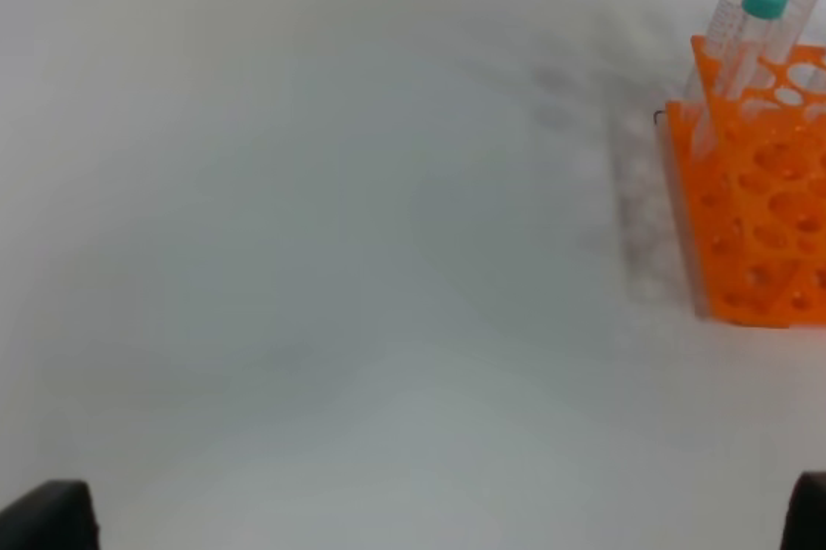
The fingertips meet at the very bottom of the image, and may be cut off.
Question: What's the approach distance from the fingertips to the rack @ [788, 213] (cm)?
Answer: 34cm

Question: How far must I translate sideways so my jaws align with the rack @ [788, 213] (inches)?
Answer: right 7in

